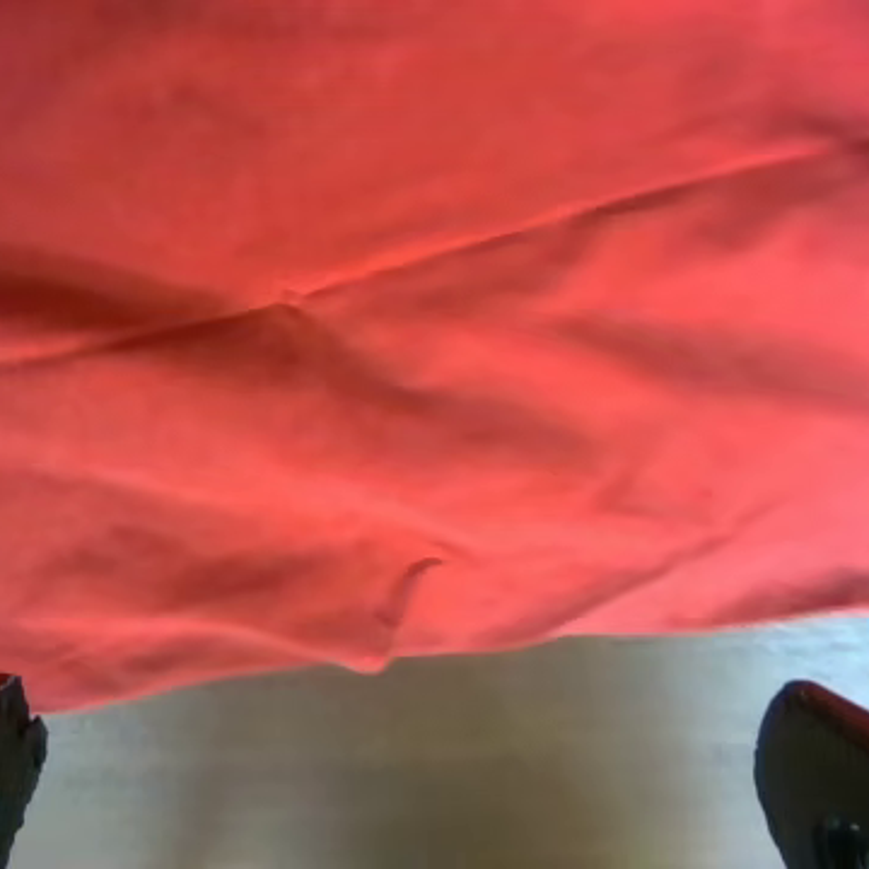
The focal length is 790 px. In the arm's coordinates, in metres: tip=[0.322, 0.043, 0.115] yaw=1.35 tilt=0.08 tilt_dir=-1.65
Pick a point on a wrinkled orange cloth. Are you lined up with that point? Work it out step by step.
Wrinkled orange cloth: pixel (249, 336)
Spot straight below the gripper: (435, 358)
Offset right in the image ≈ -0.050 m
Offset up in the image ≈ 0.005 m
Image right, in the arm's axes = (cos(yaw), sin(yaw)) = (cos(1.35), sin(1.35)) = (0.219, 0.976)
Image up, in the arm's axes = (-sin(yaw), cos(yaw)) = (-0.976, 0.219)
Move = offset right · image right + offset up · image up = -0.050 · (0.219, 0.976) + 0.005 · (-0.976, 0.219) = (-0.016, -0.048) m
New position = tip + move = (0.322, 0.043) + (-0.016, -0.048) = (0.306, -0.005) m
Distance to move = √((-0.016)² + (-0.048)²) = 0.051 m
Lined up (within 0.02 m)? 0.051 ≥ 0.02, so no
